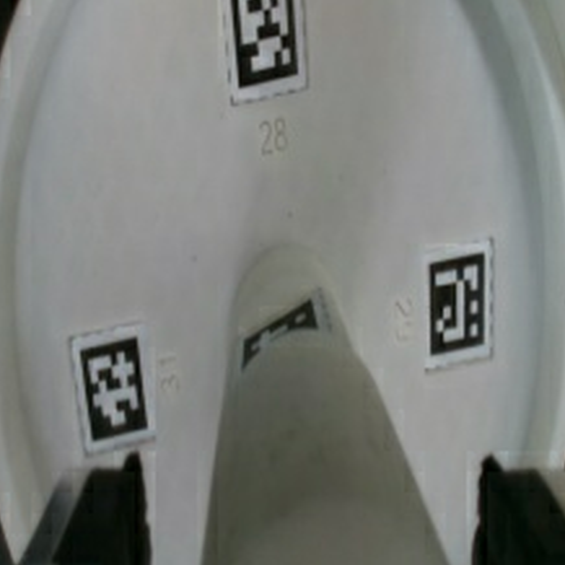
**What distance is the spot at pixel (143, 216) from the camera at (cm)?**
Maybe 13.9 cm.

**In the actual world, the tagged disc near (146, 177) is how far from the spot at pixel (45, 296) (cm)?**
4.2 cm or so.

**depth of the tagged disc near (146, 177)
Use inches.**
Close to 5.4 in.

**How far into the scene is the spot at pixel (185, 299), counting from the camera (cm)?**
Approximately 14.4 cm.

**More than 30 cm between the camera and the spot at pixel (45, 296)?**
No

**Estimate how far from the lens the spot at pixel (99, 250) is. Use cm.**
Its depth is about 14.0 cm.

